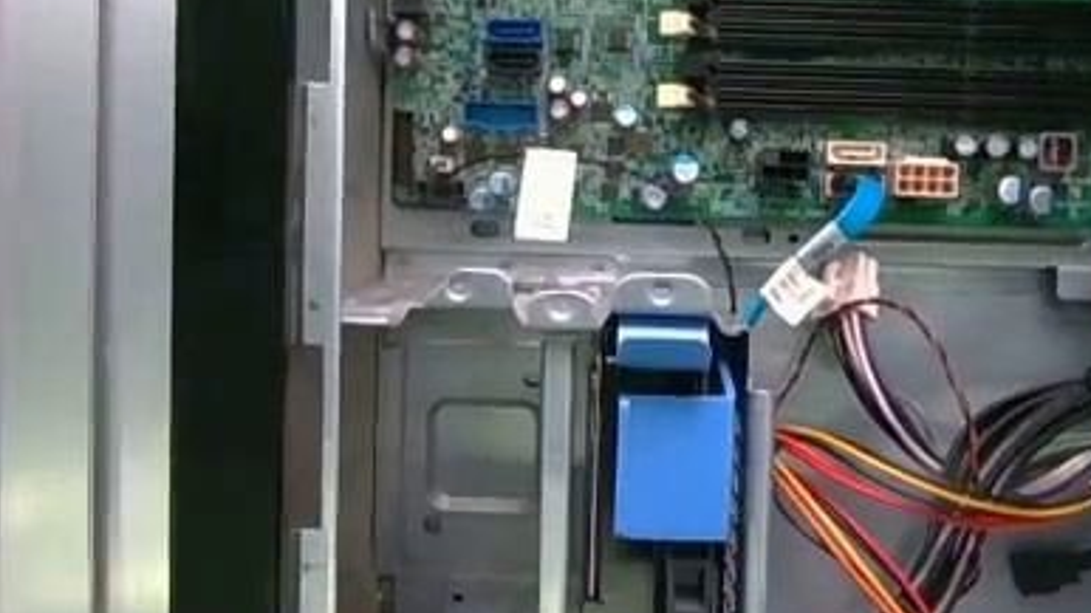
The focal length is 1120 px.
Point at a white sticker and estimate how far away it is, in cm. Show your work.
Position in the image: (549, 170)
Edges: (541, 241), (550, 151)
Size in pixels = √((550 − 541)² + (241 − 151)²) = 90 px
Real size ≈ 2.4 cm
Distance = focal length × real size ÷ size in pixels = 1120 × 2.4 ÷ 90 = 29.9 cm
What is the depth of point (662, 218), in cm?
34.5
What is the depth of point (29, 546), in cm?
36.6
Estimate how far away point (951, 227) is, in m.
0.343
